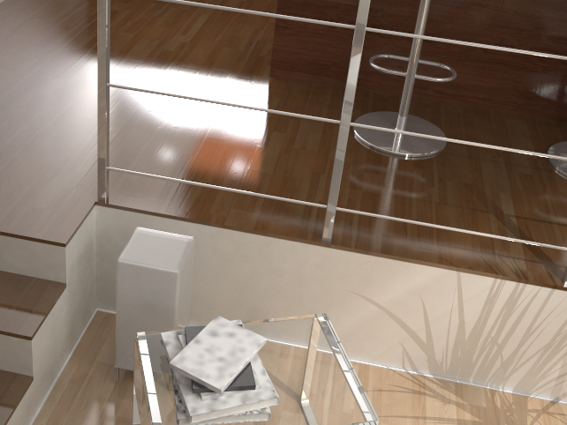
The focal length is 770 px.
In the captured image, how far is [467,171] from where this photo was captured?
9.89 ft

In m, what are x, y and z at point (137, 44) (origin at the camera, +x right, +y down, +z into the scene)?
(-0.73, -0.84, 3.77)

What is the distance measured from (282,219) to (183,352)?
2.45 ft

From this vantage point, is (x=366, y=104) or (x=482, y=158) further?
(x=366, y=104)

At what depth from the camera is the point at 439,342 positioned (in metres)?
2.64

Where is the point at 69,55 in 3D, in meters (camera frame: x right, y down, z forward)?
(-1.01, -0.74, 3.56)

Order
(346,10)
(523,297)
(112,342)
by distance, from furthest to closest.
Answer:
1. (346,10)
2. (112,342)
3. (523,297)

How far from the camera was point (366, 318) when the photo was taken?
2.63m

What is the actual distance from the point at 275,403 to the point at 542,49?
7.08ft

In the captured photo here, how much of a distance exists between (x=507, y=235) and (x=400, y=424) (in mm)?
714

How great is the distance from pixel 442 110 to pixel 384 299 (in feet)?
4.02

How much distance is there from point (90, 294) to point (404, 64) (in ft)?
5.67

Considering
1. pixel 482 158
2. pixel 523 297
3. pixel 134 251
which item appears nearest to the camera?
pixel 134 251

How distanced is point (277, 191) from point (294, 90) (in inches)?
35.6

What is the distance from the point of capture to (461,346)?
104 inches

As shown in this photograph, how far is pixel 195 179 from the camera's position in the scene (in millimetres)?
2742

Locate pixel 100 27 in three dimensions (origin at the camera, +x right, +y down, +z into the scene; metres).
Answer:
(-0.55, -0.55, 2.24)

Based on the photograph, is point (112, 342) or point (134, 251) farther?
point (112, 342)

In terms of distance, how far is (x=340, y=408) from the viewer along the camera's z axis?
6.56 feet

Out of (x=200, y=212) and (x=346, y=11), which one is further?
(x=346, y=11)

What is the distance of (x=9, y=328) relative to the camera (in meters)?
2.23

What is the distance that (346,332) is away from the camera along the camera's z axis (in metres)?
2.68

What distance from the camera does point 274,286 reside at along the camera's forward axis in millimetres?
2622
